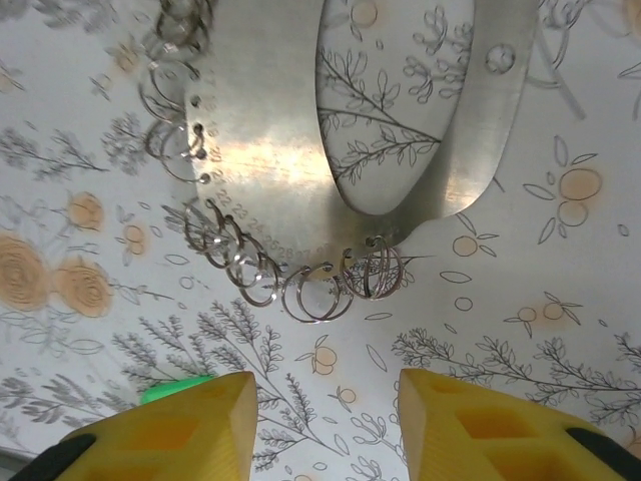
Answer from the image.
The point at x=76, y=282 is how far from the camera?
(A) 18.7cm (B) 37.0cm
(A) 18.7cm
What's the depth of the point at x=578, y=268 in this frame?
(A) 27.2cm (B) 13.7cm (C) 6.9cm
(B) 13.7cm
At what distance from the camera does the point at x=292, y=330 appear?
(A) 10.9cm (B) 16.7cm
(B) 16.7cm
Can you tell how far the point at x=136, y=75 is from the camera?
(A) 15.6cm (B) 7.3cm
(A) 15.6cm
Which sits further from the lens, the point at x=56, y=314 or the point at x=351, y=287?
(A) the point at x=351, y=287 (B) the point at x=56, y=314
(B) the point at x=56, y=314
